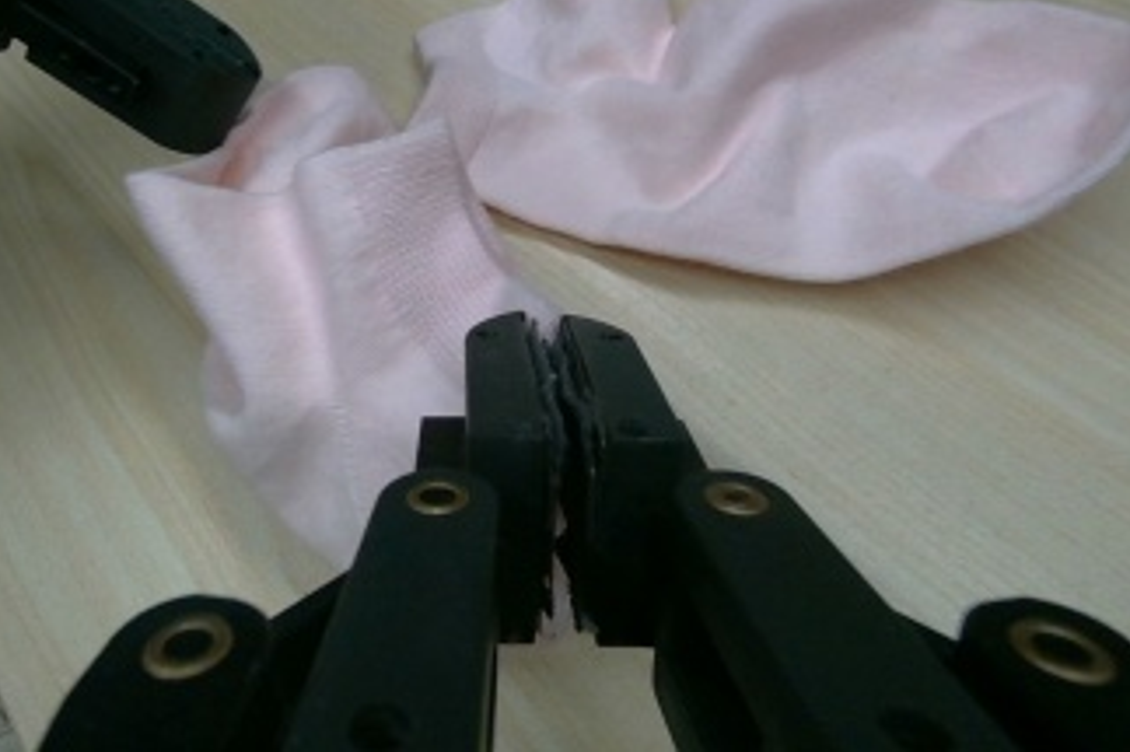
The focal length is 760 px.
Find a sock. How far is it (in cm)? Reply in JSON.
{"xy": [820, 131], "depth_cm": 17.6}
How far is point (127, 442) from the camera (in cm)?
17.9
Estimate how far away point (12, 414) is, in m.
0.189
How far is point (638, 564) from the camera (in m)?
0.075
